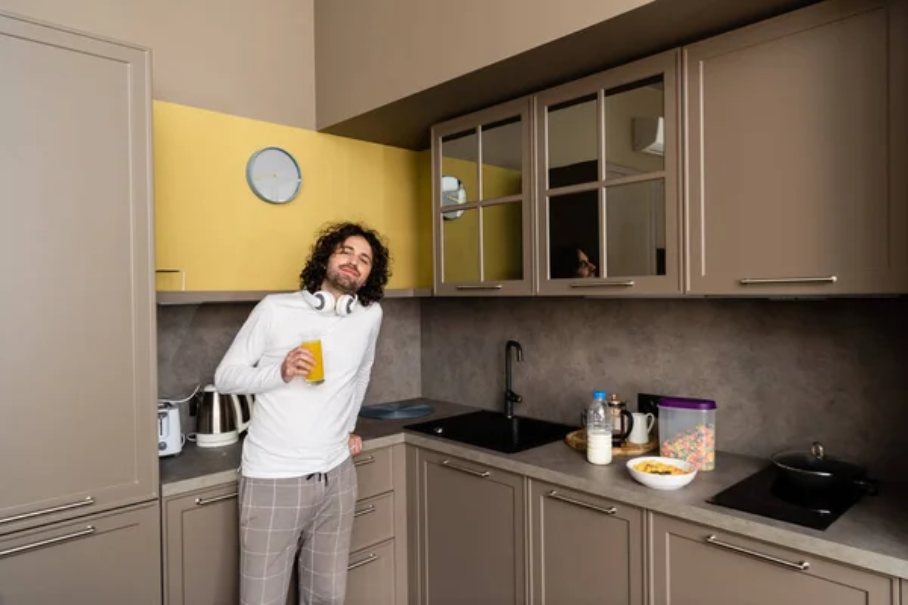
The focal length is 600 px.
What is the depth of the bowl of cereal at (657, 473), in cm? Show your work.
Edges: (626, 463), (697, 474)
Real span ≈ 21.3 cm
Span in pixels = √((697 − 626)² + (474 − 463)²) = 72 px
Depth = focal length × real span / span in pixels = 600 × 21.3 / 72 = 177.5 cm
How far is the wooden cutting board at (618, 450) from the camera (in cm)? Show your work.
Edges: (564, 438), (656, 450)
Real span ≈ 33.1 cm
Span in pixels = √((656 − 564)² + (450 − 438)²) = 93 px
Depth = focal length × real span / span in pixels = 600 × 33.1 / 93 = 213.5 cm
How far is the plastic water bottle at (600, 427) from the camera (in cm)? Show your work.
Edges: (599, 389), (599, 465)
Real span ≈ 25.3 cm
Span in pixels = 465 − 389 = 76 px
Depth = focal length × real span / span in pixels = 600 × 25.3 / 76 = 199.7 cm
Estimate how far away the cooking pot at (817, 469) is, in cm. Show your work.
Edges: (771, 458), (875, 487)
Real span ≈ 29.7 cm
Span in pixels = √((875 − 771)² + (487 − 458)²) = 108 px
Depth = focal length × real span / span in pixels = 600 × 29.7 / 108 = 165.0 cm
